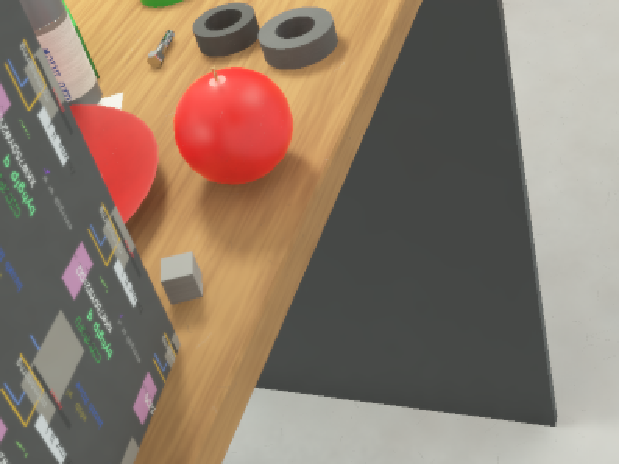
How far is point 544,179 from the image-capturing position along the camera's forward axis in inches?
77.20

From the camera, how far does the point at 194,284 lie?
0.57 m

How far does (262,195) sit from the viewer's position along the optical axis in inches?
25.20

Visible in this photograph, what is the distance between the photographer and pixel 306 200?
0.63 m

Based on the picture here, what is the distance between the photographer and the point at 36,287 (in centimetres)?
42.1

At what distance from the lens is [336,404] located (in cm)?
167.0

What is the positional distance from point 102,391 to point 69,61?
0.35 m

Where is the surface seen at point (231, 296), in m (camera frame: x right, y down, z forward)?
(-0.046, 0.038, 0.576)

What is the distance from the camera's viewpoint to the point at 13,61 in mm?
406

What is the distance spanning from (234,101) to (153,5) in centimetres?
31.7

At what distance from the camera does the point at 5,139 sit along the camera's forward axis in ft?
1.31

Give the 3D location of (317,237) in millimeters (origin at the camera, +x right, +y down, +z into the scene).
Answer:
(5, 3, 635)
